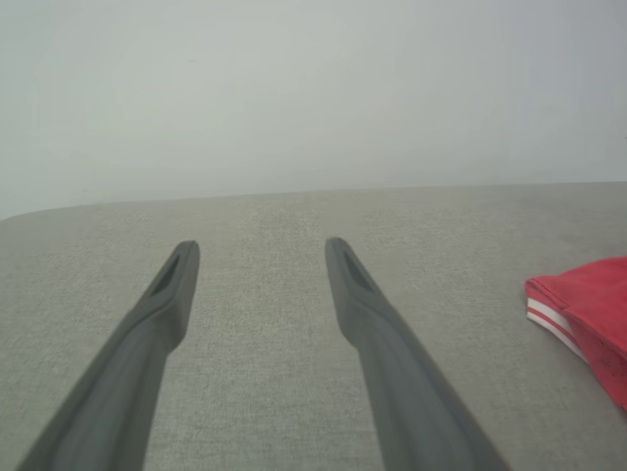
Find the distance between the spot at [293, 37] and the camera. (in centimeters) I'd say 51.6cm.
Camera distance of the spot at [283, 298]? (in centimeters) It's 26.2cm away.
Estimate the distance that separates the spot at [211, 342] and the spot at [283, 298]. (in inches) Roughly 2.6in.
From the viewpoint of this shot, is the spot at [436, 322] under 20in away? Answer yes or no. yes
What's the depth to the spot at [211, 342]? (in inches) The camera is 8.9in from the spot at [211, 342].
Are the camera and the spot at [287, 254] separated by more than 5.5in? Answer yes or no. yes
